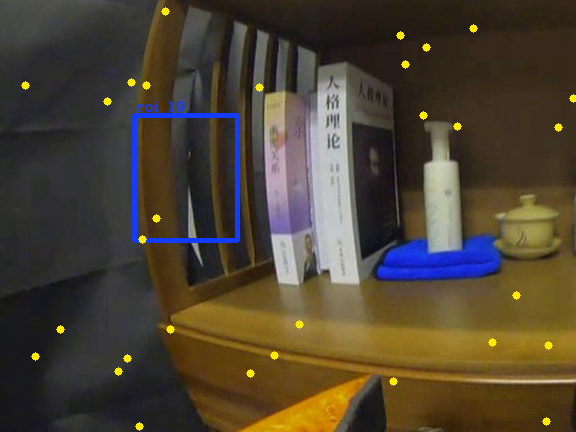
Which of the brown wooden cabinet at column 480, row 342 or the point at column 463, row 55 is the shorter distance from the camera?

It looks like the brown wooden cabinet at column 480, row 342 is nearer.

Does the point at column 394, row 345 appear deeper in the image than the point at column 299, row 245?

No

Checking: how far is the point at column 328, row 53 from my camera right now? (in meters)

It's roughly 0.608m from the lens.

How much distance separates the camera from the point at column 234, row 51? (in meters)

0.461m, roughly.

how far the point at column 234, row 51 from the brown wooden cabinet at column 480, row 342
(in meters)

Best guess: 0.448m.

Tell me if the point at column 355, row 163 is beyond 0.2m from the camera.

Yes

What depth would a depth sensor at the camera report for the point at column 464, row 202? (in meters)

Maybe 0.521m.

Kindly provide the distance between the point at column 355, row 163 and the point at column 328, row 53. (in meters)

It comes to 0.296m.

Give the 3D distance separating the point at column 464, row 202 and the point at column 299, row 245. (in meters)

Best guess: 0.248m.

